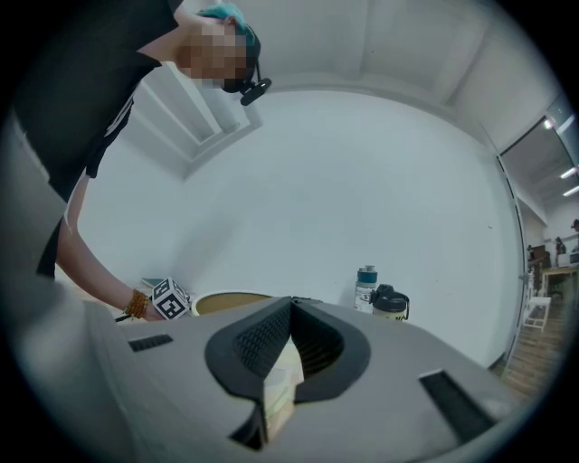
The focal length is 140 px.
distance camera to the black cup at (391, 303) - 10.1 inches
additional distance the spot at pixel (256, 144) beyond the container at (231, 301) - 20.3 inches
sensor-to-spot at pixel (298, 165) distance - 27.3 inches
the spot at pixel (170, 250) depth from viewpoint - 27.3 inches
far object the spot at pixel (315, 135) vs the spot at pixel (261, 344) - the spot at pixel (315, 135)
the spot at pixel (298, 165) ↔ the black cup at (391, 303) distance - 27.9 inches
range to the spot at pixel (164, 198) - 27.4 inches
viewer distance to the spot at pixel (345, 227) - 23.0 inches
